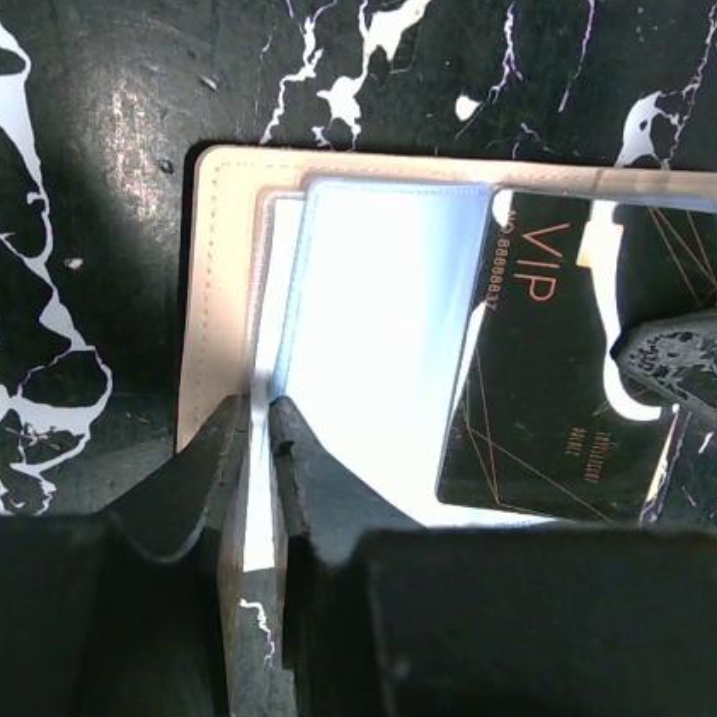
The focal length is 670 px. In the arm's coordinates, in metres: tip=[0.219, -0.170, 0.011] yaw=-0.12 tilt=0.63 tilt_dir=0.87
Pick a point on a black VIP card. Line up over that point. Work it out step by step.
Black VIP card: pixel (540, 443)
Where the gripper would land: (254, 406)
Offset right in the image ≈ 0.074 m
Offset up in the image ≈ -0.017 m
Image right, in the arm's axes = (cos(yaw), sin(yaw)) = (cos(-0.12), sin(-0.12)) = (0.993, -0.120)
Image up, in the arm's axes = (-sin(yaw), cos(yaw)) = (0.120, 0.993)
Move = offset right × image right + offset up × image up = 0.074 × (0.993, -0.120) + (-0.017) × (0.120, 0.993) = (0.071, -0.026) m
Target = tip + move = (0.219, -0.170) + (0.071, -0.026) = (0.290, -0.196) m
Distance to move = √(0.071² + (-0.026)²) = 0.076 m
Lined up already (within 0.02 m)? 0.076 ≥ 0.02, so no
